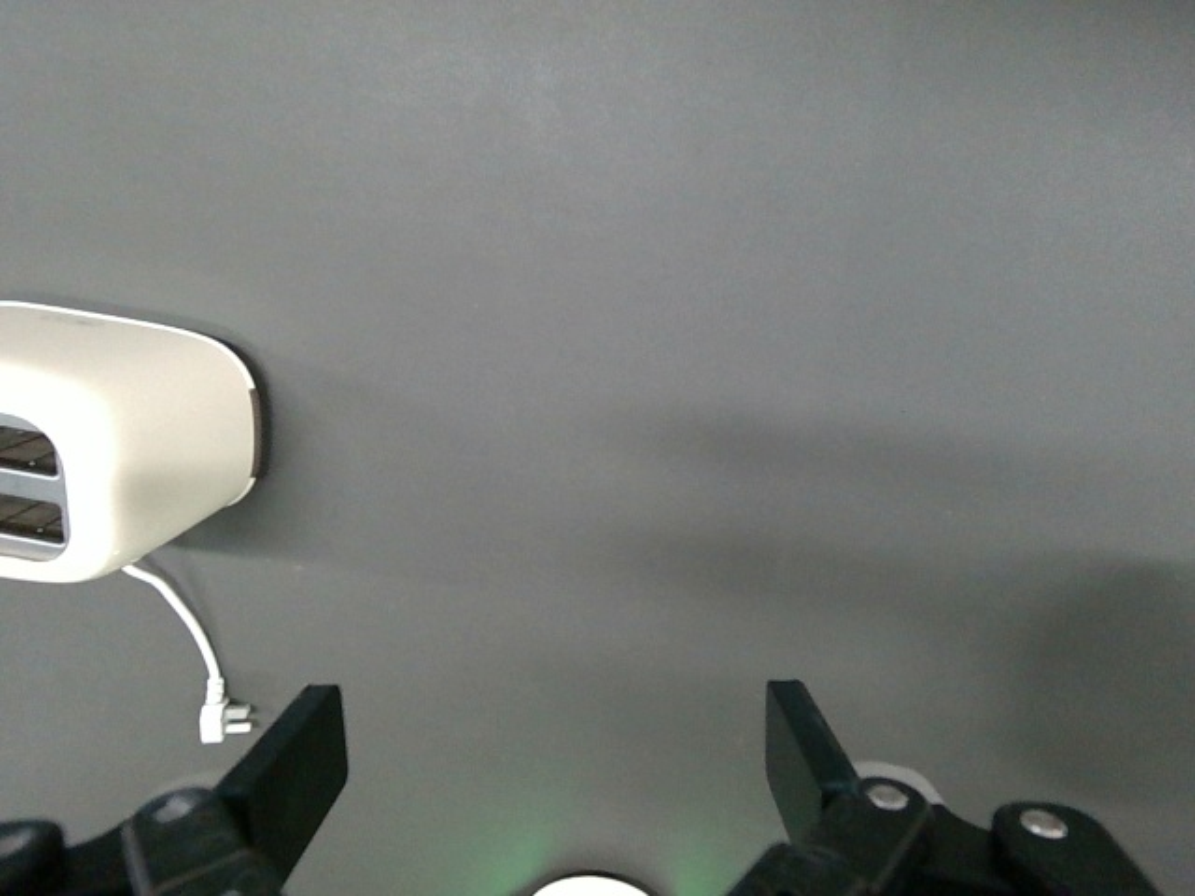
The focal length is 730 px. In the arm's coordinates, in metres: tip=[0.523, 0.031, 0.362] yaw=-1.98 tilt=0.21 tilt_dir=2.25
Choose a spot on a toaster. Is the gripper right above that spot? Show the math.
Toaster: pixel (118, 447)
Where the gripper would land: (639, 402)
Error right in the picture: about -0.285 m
Error up in the picture: about 0.005 m (measured in the arm's xy plane; from this camera angle, the point appears below the landing spot)
Picture right, in the arm's axes = (cos(yaw), sin(yaw)) = (cos(-1.98), sin(-1.98)) = (-0.398, -0.917)
Picture up, in the arm's axes = (-sin(yaw), cos(yaw)) = (0.917, -0.398)
Move = error right * picture right + error up * picture up = -0.285 * (-0.398, -0.917) + 0.005 * (0.917, -0.398) = (0.118, 0.259) m
Target = tip + move = (0.523, 0.031) + (0.118, 0.259) = (0.641, 0.290) m
Distance to move = sqrt(0.118^2 + 0.259^2) = 0.285 m
Lined up (within 0.02 m)? 0.285 >= 0.02, so no
